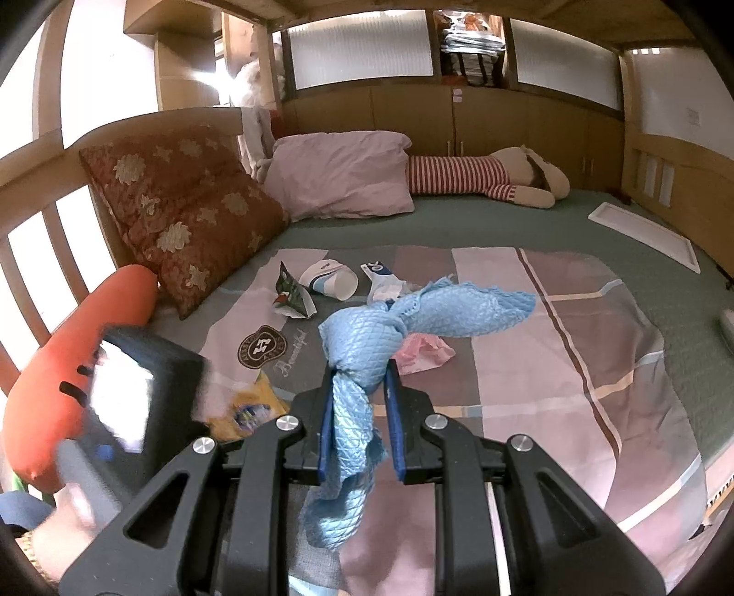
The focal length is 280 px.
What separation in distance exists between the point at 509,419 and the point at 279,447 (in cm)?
26.9

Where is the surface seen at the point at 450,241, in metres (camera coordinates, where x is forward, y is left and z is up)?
(0.621, -0.200, 0.130)

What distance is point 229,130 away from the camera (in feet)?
2.650

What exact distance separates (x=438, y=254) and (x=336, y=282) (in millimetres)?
245

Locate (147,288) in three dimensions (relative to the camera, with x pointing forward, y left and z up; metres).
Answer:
(0.429, 0.416, 0.018)

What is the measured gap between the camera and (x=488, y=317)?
0.125 meters

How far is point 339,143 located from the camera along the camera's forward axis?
35.66 inches

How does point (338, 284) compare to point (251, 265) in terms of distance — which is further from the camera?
point (251, 265)

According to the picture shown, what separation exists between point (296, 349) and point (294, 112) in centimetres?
128.3

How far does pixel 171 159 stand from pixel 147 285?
293mm

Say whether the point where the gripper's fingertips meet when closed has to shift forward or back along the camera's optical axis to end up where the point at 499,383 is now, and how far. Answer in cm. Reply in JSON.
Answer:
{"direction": "forward", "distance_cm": 16.4}

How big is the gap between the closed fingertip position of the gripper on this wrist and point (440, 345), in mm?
216

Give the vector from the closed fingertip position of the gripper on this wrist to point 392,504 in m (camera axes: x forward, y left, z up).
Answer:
(0.068, -0.024, -0.143)

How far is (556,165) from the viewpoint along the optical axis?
3.493 ft

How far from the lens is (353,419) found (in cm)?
8.7

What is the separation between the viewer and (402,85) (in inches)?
40.46

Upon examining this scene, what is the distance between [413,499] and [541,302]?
1.187 feet

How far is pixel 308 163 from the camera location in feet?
2.792

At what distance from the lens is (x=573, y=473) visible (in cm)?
17.5

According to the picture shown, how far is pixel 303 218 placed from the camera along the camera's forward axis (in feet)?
2.750

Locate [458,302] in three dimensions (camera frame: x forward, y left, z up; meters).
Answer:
(0.126, -0.044, -0.002)

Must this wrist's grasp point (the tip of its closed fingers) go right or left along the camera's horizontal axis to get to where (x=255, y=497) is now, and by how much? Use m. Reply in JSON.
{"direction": "left", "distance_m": 0.025}

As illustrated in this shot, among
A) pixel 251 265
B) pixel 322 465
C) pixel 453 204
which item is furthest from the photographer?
pixel 453 204

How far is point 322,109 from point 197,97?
5.533ft

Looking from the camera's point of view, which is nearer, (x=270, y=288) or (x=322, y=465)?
(x=322, y=465)

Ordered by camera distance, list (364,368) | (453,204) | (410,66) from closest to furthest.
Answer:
(364,368), (453,204), (410,66)

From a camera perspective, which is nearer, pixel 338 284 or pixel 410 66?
pixel 338 284
